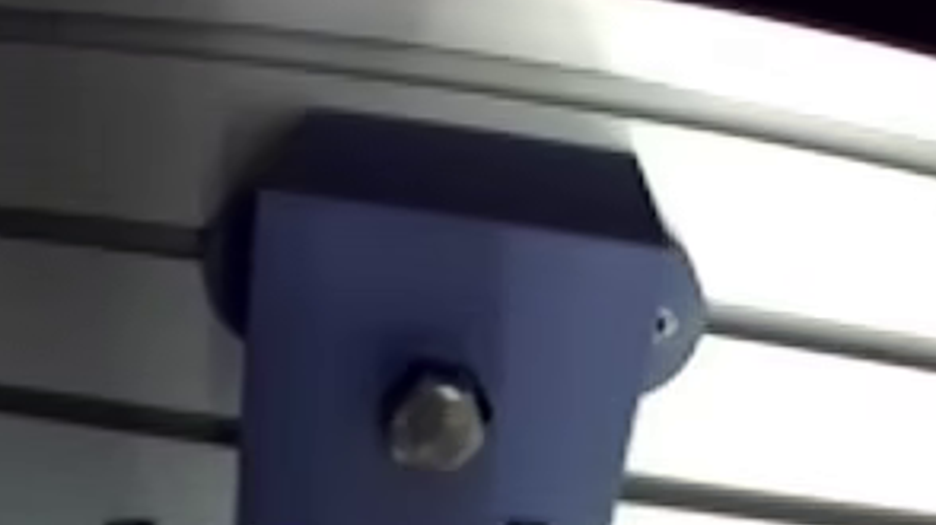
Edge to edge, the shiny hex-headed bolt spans 2 centimeters.
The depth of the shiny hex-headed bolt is 22 centimeters.
